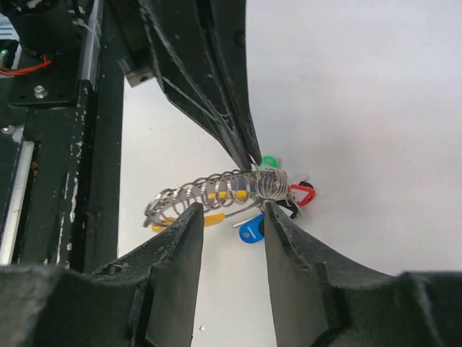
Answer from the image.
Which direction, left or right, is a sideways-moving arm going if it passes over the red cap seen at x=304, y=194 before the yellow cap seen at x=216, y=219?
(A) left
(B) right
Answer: A
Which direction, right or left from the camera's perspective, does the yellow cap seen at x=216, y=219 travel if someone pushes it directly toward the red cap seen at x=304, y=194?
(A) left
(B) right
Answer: B
